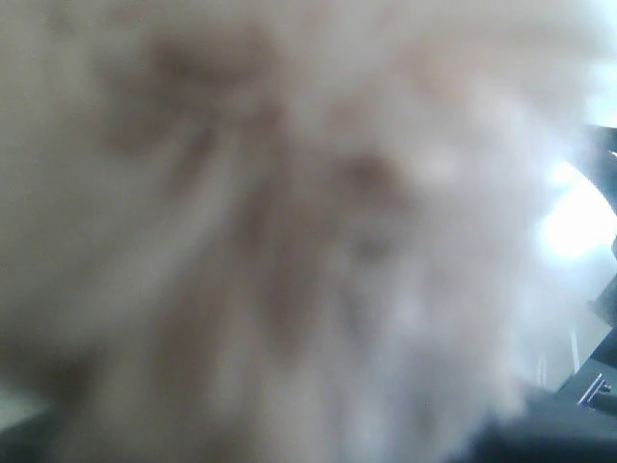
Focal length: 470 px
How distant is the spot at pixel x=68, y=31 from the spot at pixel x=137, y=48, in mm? About 33 mm, straight-line.
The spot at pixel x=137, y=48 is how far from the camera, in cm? Somewhere near 25.4 cm.
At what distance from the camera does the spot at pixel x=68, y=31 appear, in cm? The spot at pixel x=68, y=31 sits about 24.2 cm away.
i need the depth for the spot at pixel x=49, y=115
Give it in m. Maybe 0.228 m.
